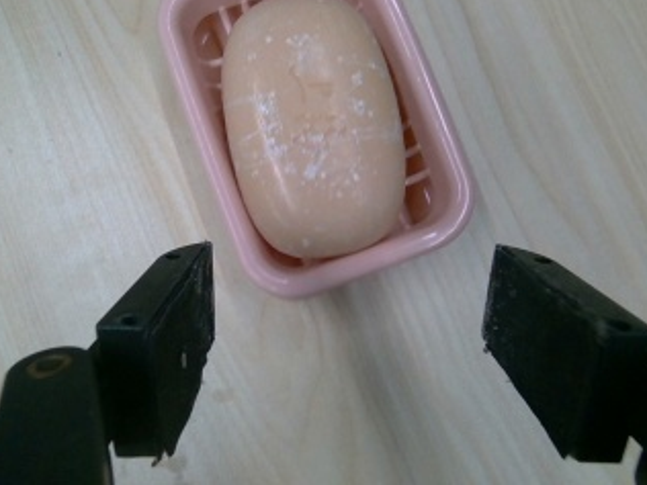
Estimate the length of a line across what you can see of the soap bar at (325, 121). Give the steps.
Actual span ≈ 5.7 cm
Opposite edges: (230, 142), (398, 106)
Span in pixels = √((398 - 230)² + (142 - 106)²) = 172 px
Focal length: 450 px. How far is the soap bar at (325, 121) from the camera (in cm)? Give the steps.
Distance from the camera = focal length × actual span / span in pixels = 450 × 5.7 / 172 = 14.9 cm
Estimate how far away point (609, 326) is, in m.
0.065
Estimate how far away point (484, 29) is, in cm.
19.0
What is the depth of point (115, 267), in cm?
18.0
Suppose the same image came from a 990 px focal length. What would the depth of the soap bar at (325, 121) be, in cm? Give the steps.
Distance from the camera = focal length × actual span / span in pixels = 990 × 5.7 / 172 = 32.8 cm
